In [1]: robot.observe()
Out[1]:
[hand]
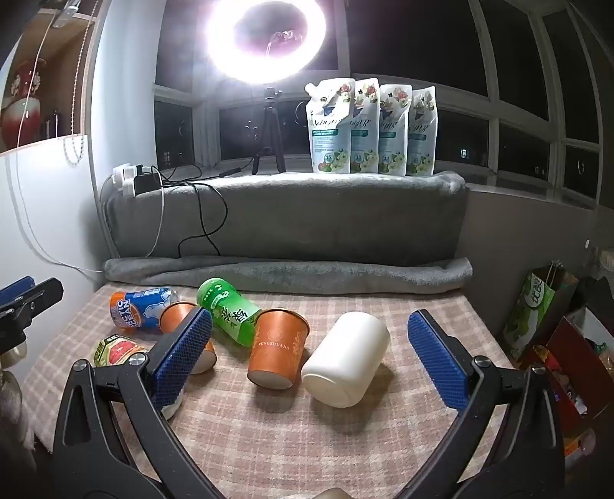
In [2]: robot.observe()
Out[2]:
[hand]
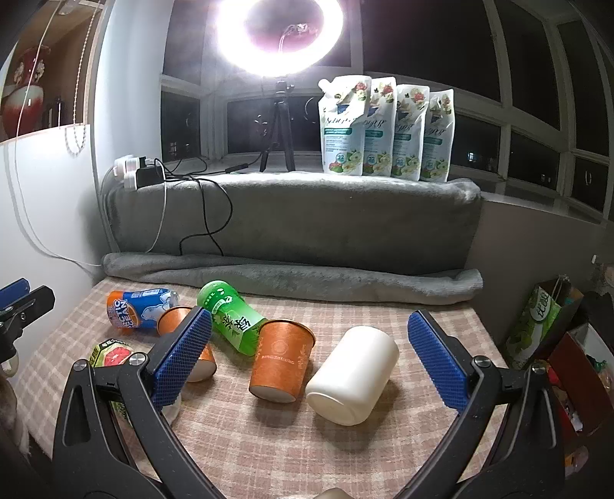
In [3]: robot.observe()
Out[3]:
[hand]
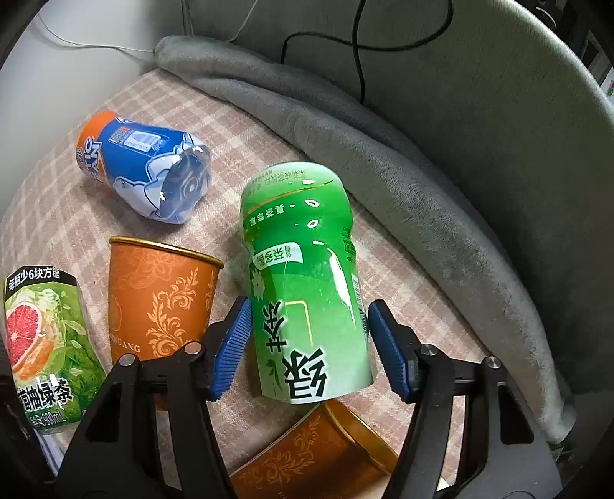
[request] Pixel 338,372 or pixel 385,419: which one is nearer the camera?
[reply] Pixel 338,372.
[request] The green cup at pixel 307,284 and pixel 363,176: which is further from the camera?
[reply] Pixel 363,176.
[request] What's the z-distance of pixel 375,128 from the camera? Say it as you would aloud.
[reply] Sixteen centimetres.
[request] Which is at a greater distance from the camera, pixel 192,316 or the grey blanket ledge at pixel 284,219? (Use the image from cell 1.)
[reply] The grey blanket ledge at pixel 284,219.
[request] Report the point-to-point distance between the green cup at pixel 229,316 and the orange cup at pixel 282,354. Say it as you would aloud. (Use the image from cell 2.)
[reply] Nine centimetres.
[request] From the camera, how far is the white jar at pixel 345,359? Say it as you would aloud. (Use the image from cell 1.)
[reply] Twenty-one centimetres.
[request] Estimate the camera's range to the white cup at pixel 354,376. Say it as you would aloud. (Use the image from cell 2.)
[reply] Nineteen centimetres.
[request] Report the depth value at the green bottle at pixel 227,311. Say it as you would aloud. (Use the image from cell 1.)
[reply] Thirty centimetres.
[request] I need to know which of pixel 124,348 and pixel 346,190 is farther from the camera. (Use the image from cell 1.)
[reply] Pixel 346,190.
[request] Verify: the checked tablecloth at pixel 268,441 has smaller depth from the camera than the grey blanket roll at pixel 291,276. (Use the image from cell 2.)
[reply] Yes.
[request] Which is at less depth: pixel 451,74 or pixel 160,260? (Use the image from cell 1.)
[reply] Pixel 160,260.
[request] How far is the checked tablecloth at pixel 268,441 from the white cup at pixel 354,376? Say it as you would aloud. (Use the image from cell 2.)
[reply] Eleven centimetres.
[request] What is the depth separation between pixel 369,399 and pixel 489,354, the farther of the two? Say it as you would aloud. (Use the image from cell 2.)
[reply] Seven centimetres.
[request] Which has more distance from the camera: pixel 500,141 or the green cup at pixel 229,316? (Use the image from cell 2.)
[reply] Pixel 500,141.
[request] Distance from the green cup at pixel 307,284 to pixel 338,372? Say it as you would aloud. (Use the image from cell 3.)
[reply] Four centimetres.
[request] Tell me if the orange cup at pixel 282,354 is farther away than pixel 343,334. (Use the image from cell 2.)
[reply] No.
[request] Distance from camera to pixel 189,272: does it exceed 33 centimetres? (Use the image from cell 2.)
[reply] Yes.
